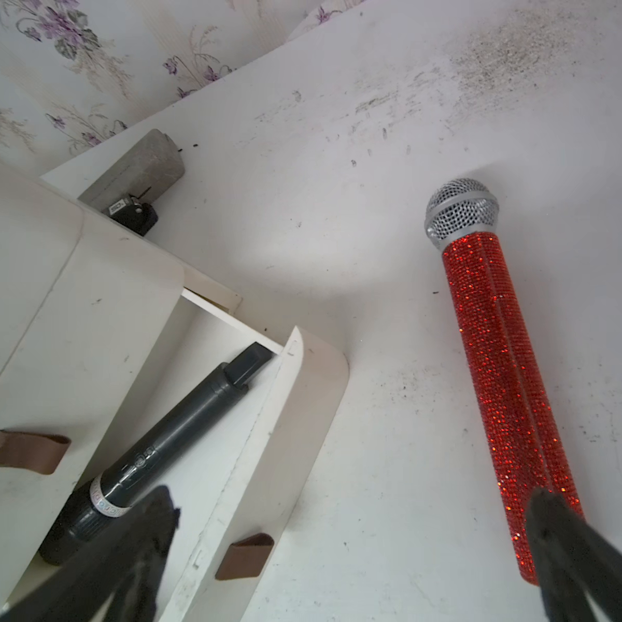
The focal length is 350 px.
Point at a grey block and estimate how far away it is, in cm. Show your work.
Pixel: (149, 167)
Endpoints: (117, 160), (153, 201)
Size in the image = sqrt((153 - 117)**2 + (201 - 160)**2) = 55 px
True size ~ 6.9 cm
Depth = focal length * true size / size in the image = 350 * 6.9 / 55 = 43.9 cm
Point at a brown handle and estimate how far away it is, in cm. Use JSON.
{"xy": [17, 450], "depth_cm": 20.9}
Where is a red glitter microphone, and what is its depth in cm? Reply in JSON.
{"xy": [460, 223], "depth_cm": 23.5}
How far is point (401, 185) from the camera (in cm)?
31.4
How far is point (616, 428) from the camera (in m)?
0.21
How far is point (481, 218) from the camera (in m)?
0.23
